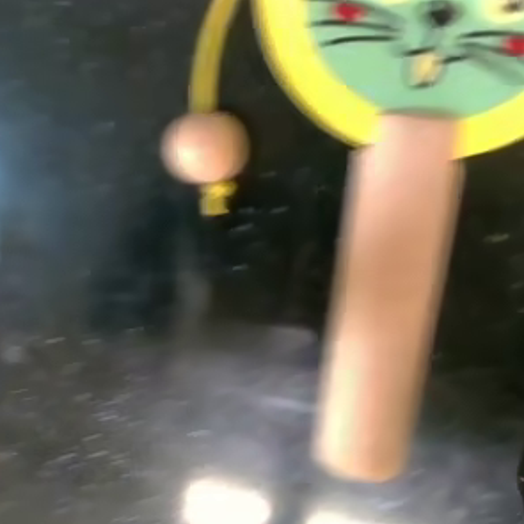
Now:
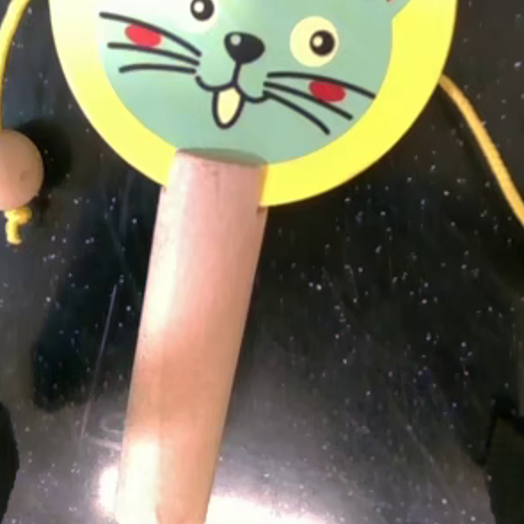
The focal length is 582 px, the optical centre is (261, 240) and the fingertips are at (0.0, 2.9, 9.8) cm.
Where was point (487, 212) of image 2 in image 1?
out of view
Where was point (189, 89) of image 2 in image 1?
[389, 56]
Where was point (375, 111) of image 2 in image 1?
out of view
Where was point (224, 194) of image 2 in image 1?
[422, 146]
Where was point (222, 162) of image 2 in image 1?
[420, 118]
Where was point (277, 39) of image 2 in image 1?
[473, 2]
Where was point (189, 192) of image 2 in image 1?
[390, 146]
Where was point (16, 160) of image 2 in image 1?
[227, 136]
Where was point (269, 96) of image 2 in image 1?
[465, 55]
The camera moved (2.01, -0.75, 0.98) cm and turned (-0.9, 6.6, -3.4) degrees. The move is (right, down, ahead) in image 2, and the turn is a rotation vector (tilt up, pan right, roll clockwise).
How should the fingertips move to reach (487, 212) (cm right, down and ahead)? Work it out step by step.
Same point in image 1: out of view, so can't triangulate
Depth ≈ 9.1 cm
Right of the camera = (x - centre x) * depth / focal length = (487 - 261) * 9.1 / 582 = 3.5 cm
Down from the camera = (y - centre y) * depth / focal length = (212 - 240) * 9.1 / 582 = -0.4 cm
From the fingertips = (right, down, depth) - fingertips = (3.5, -0.4, 9.1) - (0.0, 2.9, 9.8) = (3.5, -3.3, -0.7) cm
Would closing now pinch that exact spot? no
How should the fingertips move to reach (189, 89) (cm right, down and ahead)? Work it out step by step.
Same point in image 1: (389, 56)
Lens distortion: small
Without the rotation = (389, 56) rotated by (0.9, -6.6, 3.4) degrees = (331, 55)
Parallax in x = 331 - 189 = 142 px
Pixels from centre = 331 - 261 = 70 px
Depth = (focal length * move right - pixels from centre * move ahead) / parallax = (582 * 2.01 - 70 * 0.98) / 142 = (1169.82 - 68.6) / 142 = 1101.22 / 142 = 7.8 cm
Right of the camera = (x - centre x) * depth / focal length = (189 - 261) * 7.8 / 582 = -1.0 cm
Down from the camera = (y - centre y) * depth / focal length = (89 - 240) * 7.8 / 582 = -2.0 cm
From the fingertips = (right, down, depth) - fingertips = (-1.0, -2.0, 7.8) - (0.0, 2.9, 9.8) = (-1.0, -4.9, -2.0) cm
Would closing now pinch that exact spot? no
